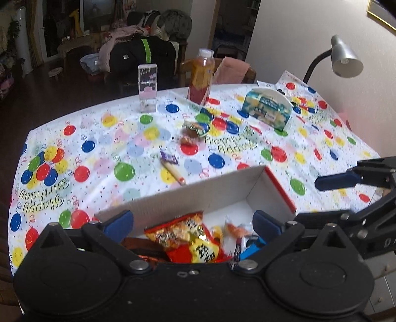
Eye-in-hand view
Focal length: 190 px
**Question:** Along the viewing direction, how far away is the balloon tablecloth located at (99, 148)?
**Answer:** 414mm

**Question:** Which one is less deep in the scene, the surface at (118, 210) or the surface at (78, 92)?
**Answer:** the surface at (118, 210)

**Question:** For this image, determine the depth of the red-and-yellow chip bag located at (191, 238).
**Answer:** 235mm

**Question:** Which is the far one, the surface at (252, 204) or the surface at (243, 21)?
**Answer:** the surface at (243, 21)

**Question:** From the camera's point of view, is the surface at (226, 115) more than 310mm away?
**Answer:** yes

**Question:** Please determine whether the surface at (129, 264) is closer to the camera than the surface at (321, 76).
**Answer:** yes

